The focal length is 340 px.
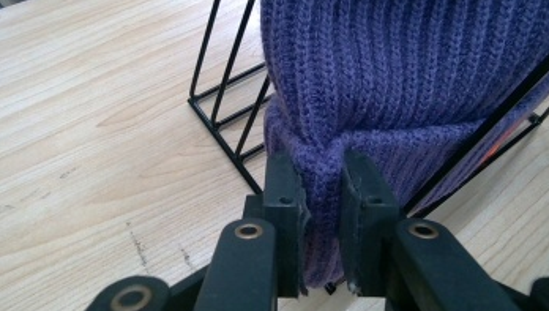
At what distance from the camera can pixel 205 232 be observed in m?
0.194

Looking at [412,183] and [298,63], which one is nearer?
[298,63]

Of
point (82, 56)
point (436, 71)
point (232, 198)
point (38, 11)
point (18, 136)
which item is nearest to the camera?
point (436, 71)

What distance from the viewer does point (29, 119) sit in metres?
0.240

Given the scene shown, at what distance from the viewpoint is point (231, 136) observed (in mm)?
229

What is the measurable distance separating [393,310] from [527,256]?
16.4 centimetres

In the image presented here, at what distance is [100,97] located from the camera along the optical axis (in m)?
0.250

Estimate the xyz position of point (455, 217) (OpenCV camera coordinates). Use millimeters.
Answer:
(105, 36, 196)

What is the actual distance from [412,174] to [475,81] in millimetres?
31

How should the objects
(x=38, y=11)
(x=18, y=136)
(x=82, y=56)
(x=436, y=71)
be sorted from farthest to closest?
(x=38, y=11) > (x=82, y=56) > (x=18, y=136) > (x=436, y=71)

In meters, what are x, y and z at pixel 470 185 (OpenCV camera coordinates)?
(0.121, 0.018, 0.207)

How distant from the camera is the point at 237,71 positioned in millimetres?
261

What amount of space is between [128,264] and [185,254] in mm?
31

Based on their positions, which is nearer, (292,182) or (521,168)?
(292,182)

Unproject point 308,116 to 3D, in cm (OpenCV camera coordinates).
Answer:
(0.8, -1.0, 8.3)

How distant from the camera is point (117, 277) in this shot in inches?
7.16

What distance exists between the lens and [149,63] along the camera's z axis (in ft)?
0.879

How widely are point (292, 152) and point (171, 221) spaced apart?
13.3 cm

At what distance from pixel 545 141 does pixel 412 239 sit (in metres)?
0.226

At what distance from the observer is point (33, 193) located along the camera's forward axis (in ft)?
0.685

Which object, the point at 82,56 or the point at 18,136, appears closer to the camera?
the point at 18,136

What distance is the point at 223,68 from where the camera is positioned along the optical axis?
263 mm

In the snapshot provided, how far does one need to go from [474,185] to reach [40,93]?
1.002 feet
